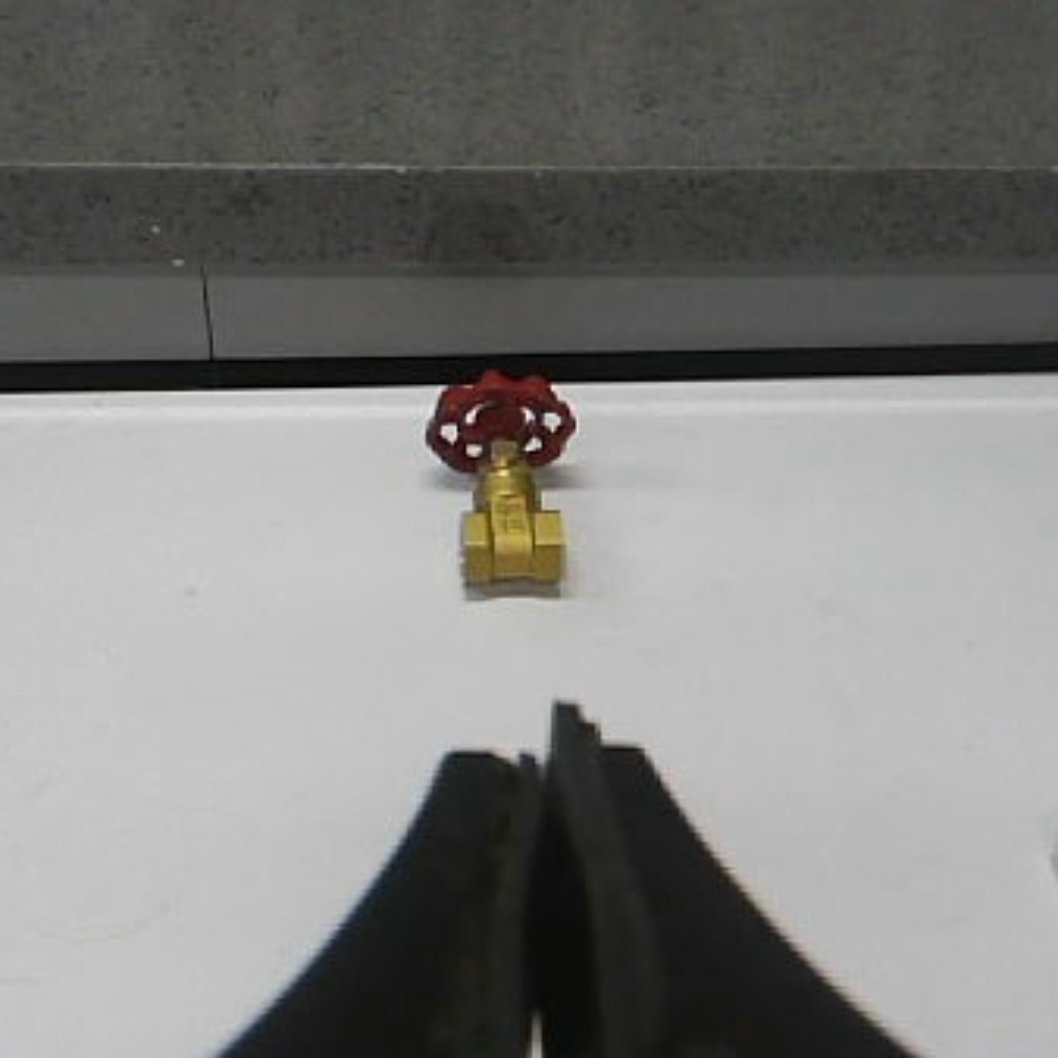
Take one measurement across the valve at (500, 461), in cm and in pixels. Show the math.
Real size ≈ 7.3 cm
Opposite edges: (500, 374), (500, 580)
Size in pixels = 580 - 374 = 206 px
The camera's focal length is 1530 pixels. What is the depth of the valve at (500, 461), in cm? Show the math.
Depth = focal length · real size / size in pixels = 1530 · 7.3 / 206 = 54.2 cm
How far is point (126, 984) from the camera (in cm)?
39.1
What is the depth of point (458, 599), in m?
0.509
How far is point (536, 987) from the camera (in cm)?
11.3
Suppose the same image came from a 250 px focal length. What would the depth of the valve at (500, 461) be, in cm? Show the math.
Depth = focal length · real size / size in pixels = 250 · 7.3 / 206 = 8.9 cm
